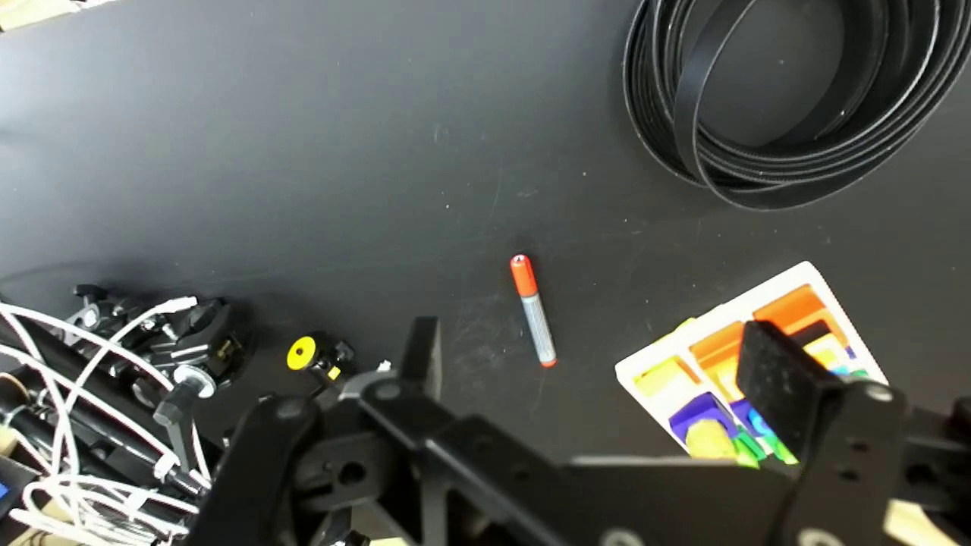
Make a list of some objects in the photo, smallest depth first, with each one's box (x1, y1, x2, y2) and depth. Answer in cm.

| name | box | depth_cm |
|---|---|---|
| black coiled strap | [624, 0, 971, 210] | 38.2 |
| black metal clamp | [150, 300, 245, 468] | 47.3 |
| red and gray marker | [511, 254, 557, 368] | 50.7 |
| yellow and black knob | [287, 331, 355, 384] | 56.9 |
| colorful plastic block | [669, 393, 737, 441] | 57.5 |
| colorful plastic block | [685, 419, 737, 460] | 58.2 |

